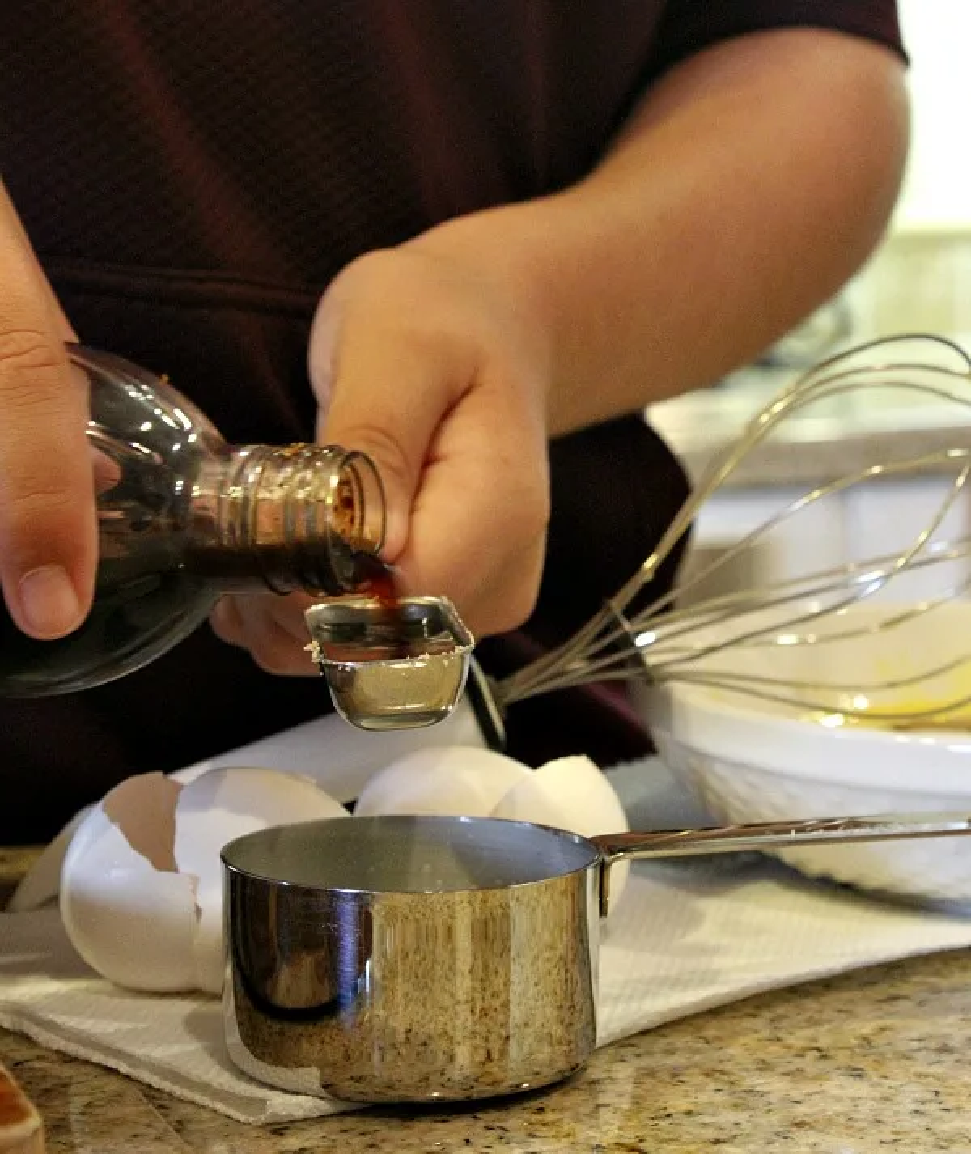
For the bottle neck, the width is 35 millimeters.
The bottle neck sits 598 millimeters from the camera.
